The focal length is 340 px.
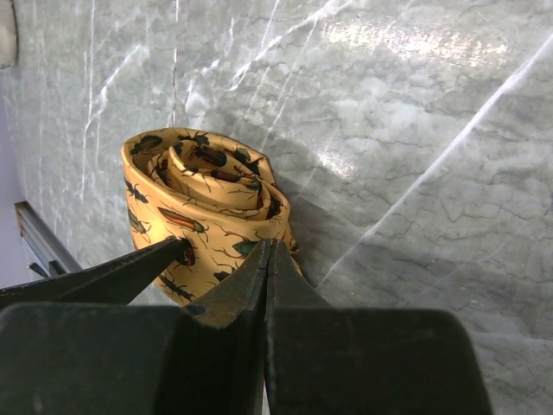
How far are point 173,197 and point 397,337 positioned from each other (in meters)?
0.139

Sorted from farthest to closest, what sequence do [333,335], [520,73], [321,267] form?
[321,267] → [520,73] → [333,335]

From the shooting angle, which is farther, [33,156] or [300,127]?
[33,156]

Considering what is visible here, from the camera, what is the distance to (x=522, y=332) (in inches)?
4.87

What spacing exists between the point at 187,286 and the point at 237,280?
0.089 meters

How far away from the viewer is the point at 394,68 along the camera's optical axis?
0.433ft

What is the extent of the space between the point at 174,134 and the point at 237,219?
81mm

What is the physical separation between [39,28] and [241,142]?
0.338 meters

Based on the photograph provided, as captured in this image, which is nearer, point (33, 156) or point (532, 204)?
point (532, 204)

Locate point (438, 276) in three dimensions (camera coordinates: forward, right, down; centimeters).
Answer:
(14.0, 6.4, 2.9)

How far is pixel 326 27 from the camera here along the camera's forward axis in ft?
0.482

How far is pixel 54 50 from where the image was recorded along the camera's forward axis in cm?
35.9

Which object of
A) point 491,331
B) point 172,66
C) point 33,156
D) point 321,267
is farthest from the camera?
point 33,156

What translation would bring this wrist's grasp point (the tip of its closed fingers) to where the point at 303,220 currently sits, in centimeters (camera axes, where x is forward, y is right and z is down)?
(3.2, 1.6, -1.1)

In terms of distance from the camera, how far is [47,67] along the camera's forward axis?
1.255 feet

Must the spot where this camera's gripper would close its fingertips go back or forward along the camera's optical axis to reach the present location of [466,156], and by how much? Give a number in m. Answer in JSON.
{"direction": "back", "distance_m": 0.027}

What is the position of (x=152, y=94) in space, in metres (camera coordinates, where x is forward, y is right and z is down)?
(0.251, -0.097, -0.082)

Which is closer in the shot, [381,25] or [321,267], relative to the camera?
[381,25]

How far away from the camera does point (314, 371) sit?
3.0 centimetres

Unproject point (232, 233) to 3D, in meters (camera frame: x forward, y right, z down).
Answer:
(0.151, -0.022, 0.012)

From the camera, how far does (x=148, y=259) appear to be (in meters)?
0.156

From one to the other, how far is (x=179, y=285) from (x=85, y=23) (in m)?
0.262

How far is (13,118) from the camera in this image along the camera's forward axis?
539mm

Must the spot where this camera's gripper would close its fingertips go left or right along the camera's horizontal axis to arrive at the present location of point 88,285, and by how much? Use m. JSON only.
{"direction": "left", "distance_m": 0.074}

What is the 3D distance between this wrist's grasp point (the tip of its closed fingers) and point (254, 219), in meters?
0.018

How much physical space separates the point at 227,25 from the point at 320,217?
0.116 m

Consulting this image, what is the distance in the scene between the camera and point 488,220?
123mm
